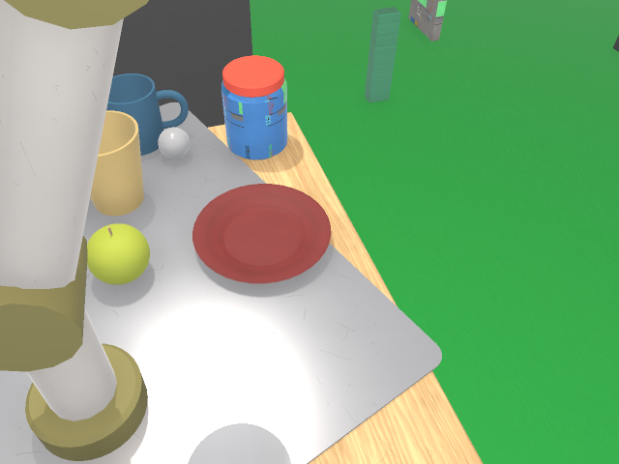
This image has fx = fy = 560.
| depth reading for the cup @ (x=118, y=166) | 0.588 m |
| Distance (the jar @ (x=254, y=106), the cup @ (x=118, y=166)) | 0.172 m |
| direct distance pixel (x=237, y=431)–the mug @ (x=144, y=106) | 0.438 m |
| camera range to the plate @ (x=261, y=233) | 0.624 m |
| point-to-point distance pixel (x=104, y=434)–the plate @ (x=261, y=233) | 0.269 m |
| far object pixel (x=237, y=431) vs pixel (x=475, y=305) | pixel (x=475, y=305) |
